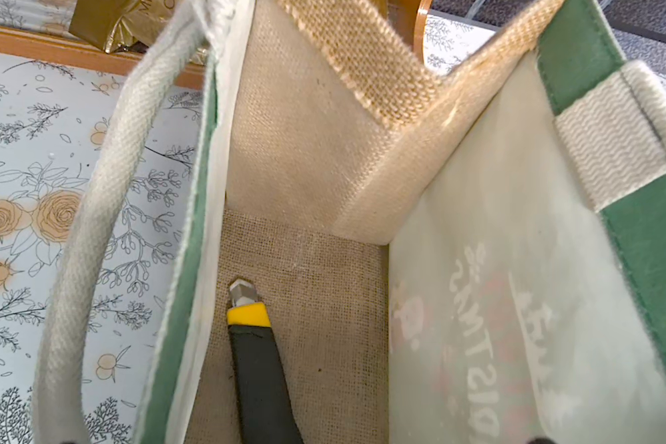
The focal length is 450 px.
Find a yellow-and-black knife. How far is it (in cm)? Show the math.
Location: (275, 432)
Edges: (239, 422), (291, 408)
Span in the image = sqrt((291 - 239)**2 + (422 - 408)**2) = 54 px
Real span ~ 3.4 cm
Distance from the camera = focal length * real span / span in the image = 450 * 3.4 / 54 = 28.3 cm
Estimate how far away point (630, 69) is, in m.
0.141
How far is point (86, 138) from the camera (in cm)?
35.2
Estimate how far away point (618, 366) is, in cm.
14.7
